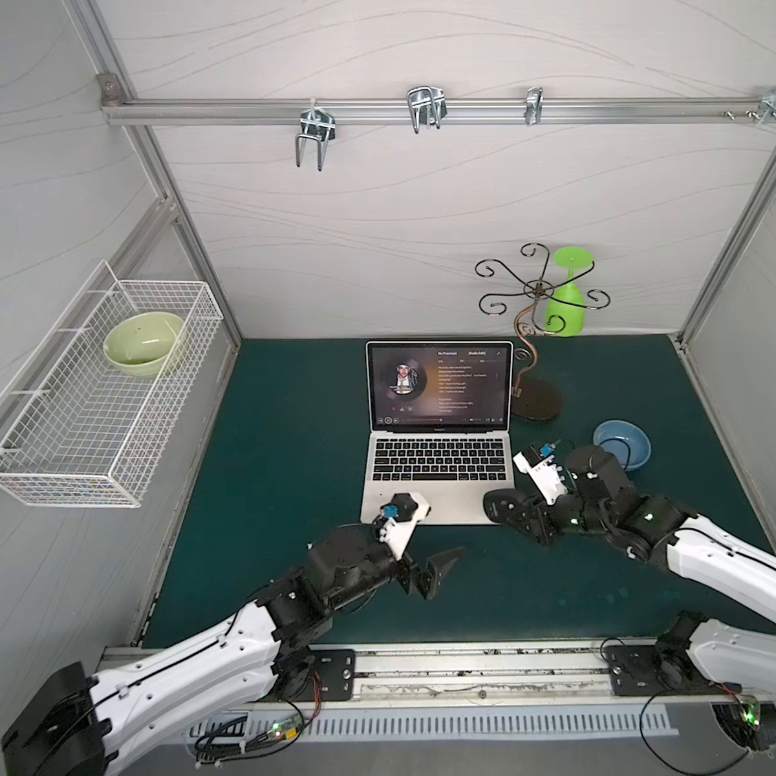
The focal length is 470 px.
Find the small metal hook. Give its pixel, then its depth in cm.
(533, 105), 80.6 cm
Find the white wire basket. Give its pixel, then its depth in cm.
(92, 412), 69.9 cm
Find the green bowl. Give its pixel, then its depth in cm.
(139, 345), 74.9 cm
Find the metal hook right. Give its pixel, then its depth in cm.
(769, 106), 78.4 cm
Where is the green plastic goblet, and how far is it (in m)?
(564, 310), 0.980 m
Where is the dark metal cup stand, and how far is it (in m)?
(535, 400), 1.106 m
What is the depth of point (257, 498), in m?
0.941
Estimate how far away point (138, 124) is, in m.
0.836
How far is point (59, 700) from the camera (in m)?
0.442
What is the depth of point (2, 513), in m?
0.635
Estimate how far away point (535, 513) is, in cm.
69.6
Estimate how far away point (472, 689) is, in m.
0.740
